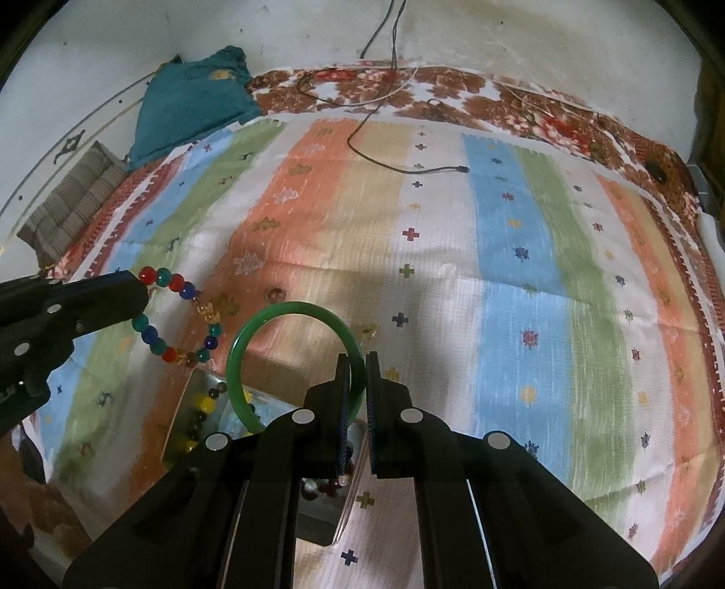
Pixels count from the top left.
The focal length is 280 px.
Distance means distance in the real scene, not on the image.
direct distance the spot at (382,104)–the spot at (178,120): 22.0 inches
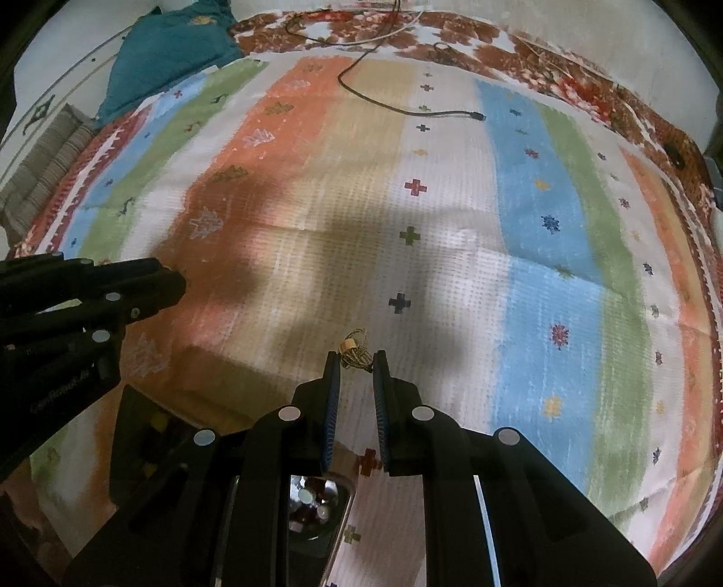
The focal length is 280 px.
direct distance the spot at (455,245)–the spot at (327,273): 4.1 inches
